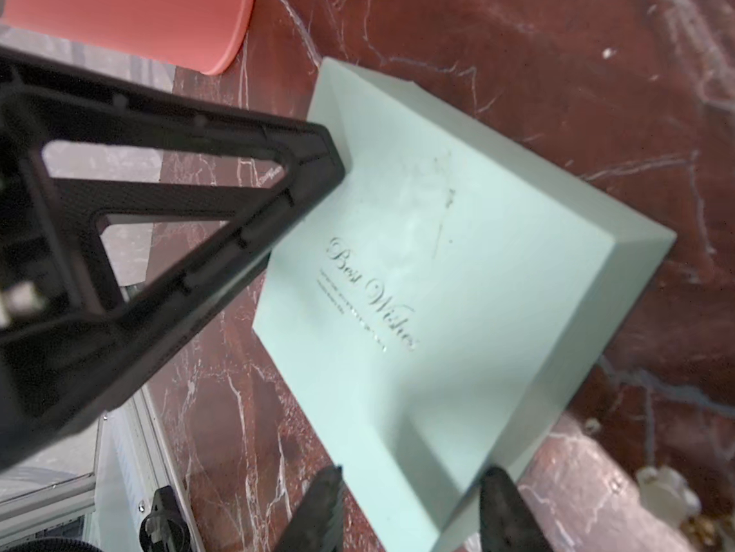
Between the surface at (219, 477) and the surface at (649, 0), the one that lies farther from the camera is the surface at (219, 477).
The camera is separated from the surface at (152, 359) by 0.087 metres.
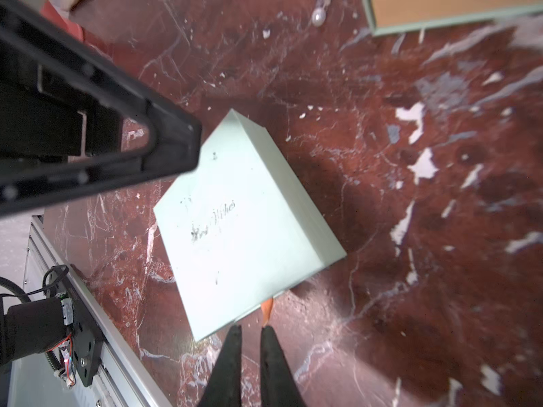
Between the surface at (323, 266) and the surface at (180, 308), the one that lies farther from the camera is the surface at (180, 308).
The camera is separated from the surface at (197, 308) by 0.129 metres.
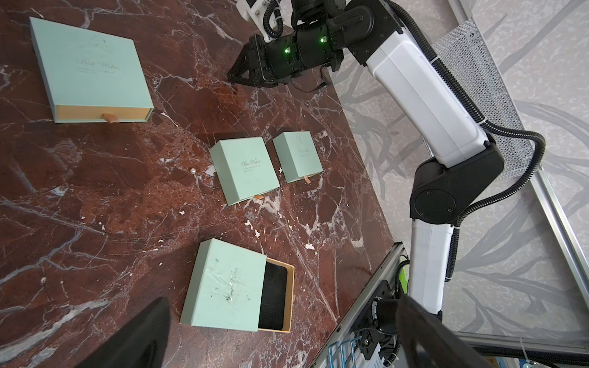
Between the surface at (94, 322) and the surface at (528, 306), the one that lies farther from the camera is the surface at (528, 306).
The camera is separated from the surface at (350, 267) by 0.549 metres.
